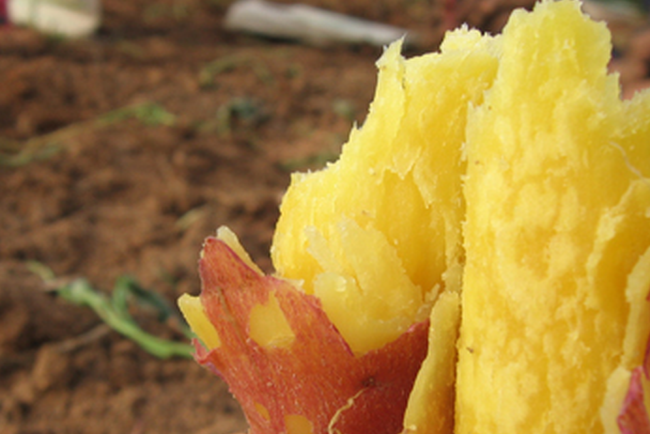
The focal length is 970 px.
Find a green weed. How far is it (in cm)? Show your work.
Pixel: (121, 310)
Opposite edges: (27, 263), (192, 348)
Span in the image = sqrt((192 - 27)**2 + (348 - 263)**2) = 186 px
True span ~ 18.0 cm
Distance from the camera = focal length * true span / span in the image = 970 * 18.0 / 186 = 93.9 cm
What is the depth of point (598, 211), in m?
0.295
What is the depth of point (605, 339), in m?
0.297
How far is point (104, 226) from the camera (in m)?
1.162
